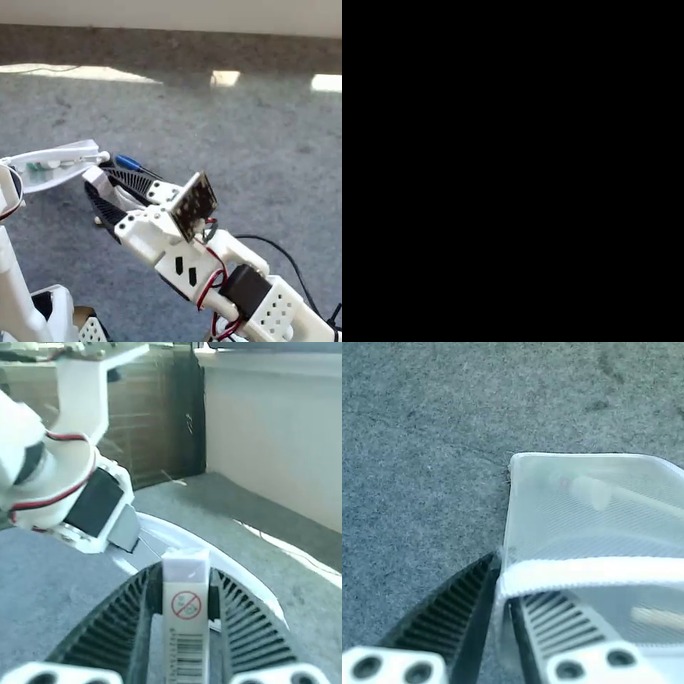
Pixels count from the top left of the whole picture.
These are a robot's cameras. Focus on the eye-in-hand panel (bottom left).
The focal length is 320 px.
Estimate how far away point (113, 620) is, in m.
0.094
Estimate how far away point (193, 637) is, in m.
0.118
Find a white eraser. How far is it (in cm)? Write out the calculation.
Location: (183, 626)
Opposite edges: (162, 616), (208, 616)
Apparent size = 208 - 162 = 46 px
Actual size ≈ 1.7 cm
Depth = focal length * actual size / apparent size = 320 * 1.7 / 46 = 11.8 cm
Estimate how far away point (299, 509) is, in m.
0.588
